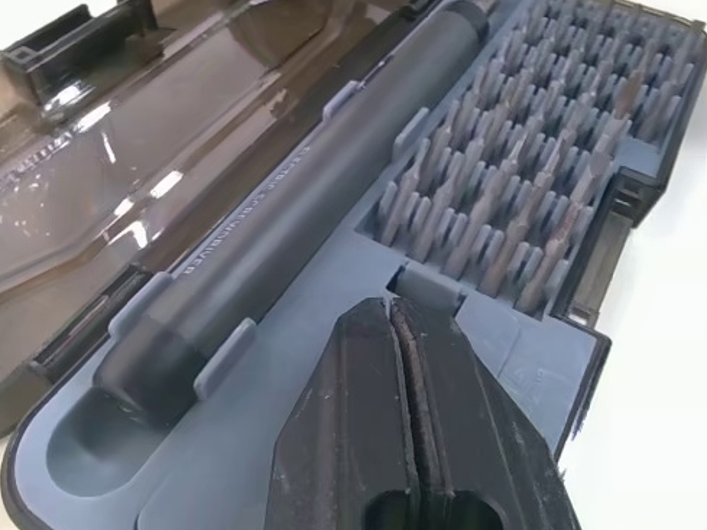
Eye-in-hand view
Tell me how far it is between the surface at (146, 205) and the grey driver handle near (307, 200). The vector from the surface at (146, 205) to the grey driver handle near (307, 200) has a length of 5.7 cm.
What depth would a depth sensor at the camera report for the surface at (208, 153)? The distance between the lens and the surface at (208, 153) is 16.2 cm.
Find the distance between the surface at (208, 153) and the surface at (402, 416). The 3D distance between the surface at (208, 153) and the surface at (402, 416) comes to 11.9 cm.
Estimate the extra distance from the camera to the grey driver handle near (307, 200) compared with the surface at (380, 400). The grey driver handle near (307, 200) is farther from the camera than the surface at (380, 400) by 5.1 cm.
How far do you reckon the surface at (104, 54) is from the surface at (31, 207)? The real-world distance between the surface at (104, 54) and the surface at (31, 207) is approximately 5.4 cm.
